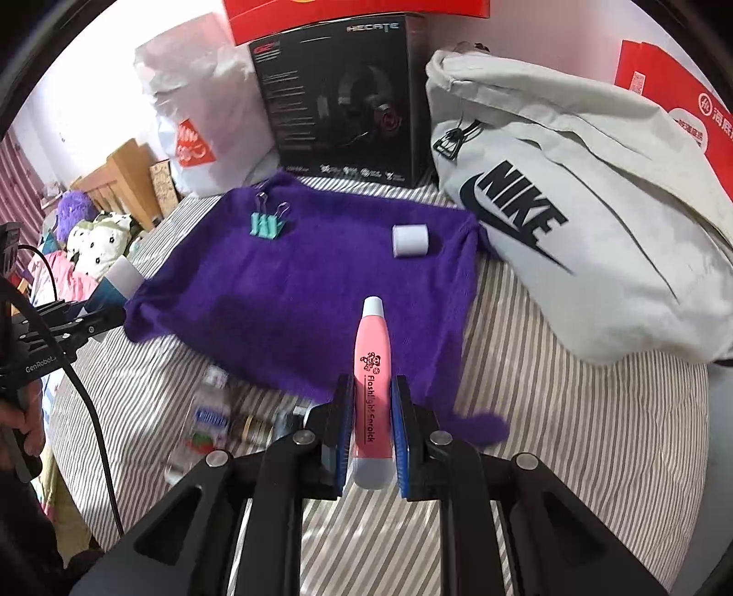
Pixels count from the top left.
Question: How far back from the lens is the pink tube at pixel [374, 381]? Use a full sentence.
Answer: The pink tube at pixel [374, 381] sits 116 millimetres from the camera.

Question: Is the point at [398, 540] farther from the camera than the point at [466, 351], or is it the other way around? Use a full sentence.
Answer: Of the point at [398, 540] and the point at [466, 351], the more remote from the camera is the point at [466, 351].

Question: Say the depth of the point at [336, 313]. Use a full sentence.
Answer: Along the camera's viewing axis, the point at [336, 313] is 247 millimetres out.

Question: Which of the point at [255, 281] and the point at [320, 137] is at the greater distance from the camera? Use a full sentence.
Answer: Between the point at [255, 281] and the point at [320, 137], the one lying at greater depth is the point at [320, 137].

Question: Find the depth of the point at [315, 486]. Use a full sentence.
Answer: Relative to the camera, the point at [315, 486] sits at a depth of 62 millimetres.

